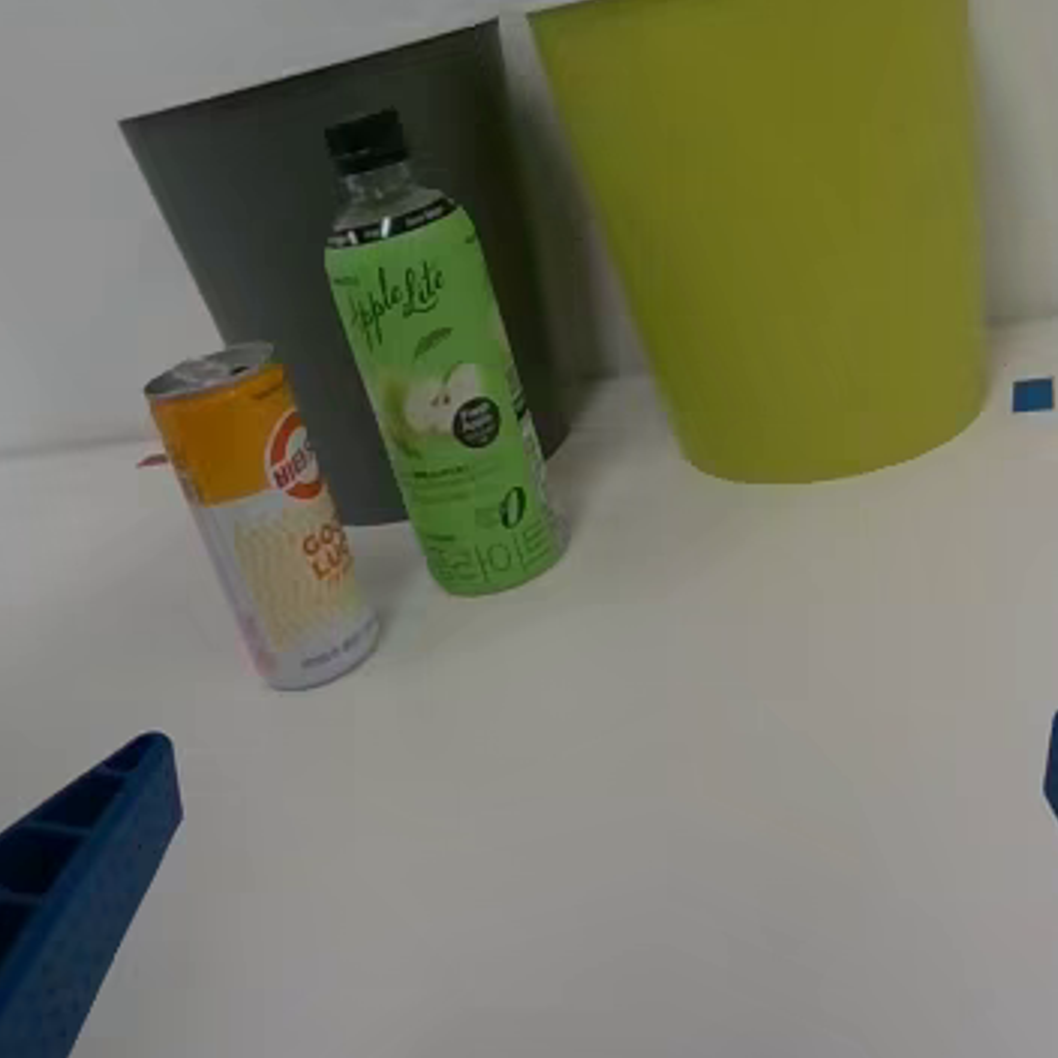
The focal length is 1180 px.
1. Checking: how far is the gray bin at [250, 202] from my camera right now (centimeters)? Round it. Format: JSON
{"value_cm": 53}
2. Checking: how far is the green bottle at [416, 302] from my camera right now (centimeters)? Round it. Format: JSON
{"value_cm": 47}
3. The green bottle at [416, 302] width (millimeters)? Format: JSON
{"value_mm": 62}
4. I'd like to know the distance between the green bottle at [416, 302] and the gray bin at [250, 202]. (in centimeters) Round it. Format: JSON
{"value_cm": 12}
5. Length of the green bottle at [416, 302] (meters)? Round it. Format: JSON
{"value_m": 0.20}
